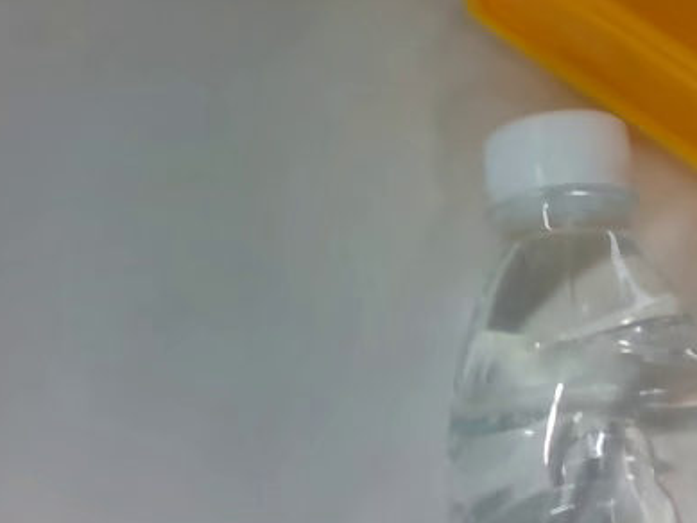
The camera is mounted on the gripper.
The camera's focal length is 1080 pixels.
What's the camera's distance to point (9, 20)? 30.0 cm
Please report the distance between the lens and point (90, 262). 28.2 cm
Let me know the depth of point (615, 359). 22.2 cm
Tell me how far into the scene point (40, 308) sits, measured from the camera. 28.2 cm
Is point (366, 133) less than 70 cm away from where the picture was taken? yes
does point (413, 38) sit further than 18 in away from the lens no
